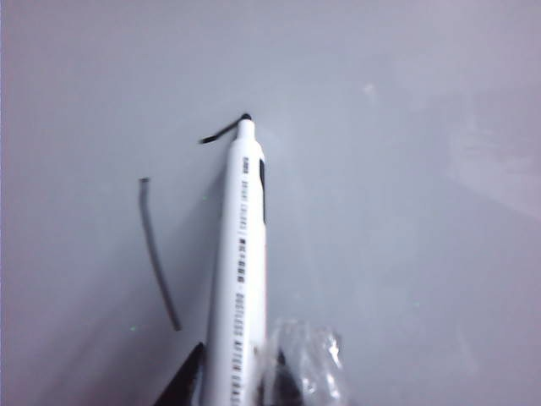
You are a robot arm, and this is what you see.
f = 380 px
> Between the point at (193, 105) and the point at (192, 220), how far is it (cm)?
About 5.1cm.
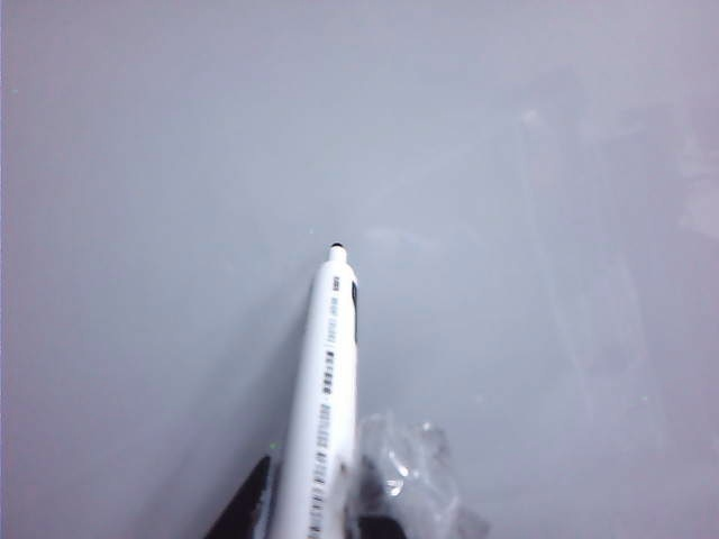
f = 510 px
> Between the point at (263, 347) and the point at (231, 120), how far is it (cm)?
About 8.6cm.
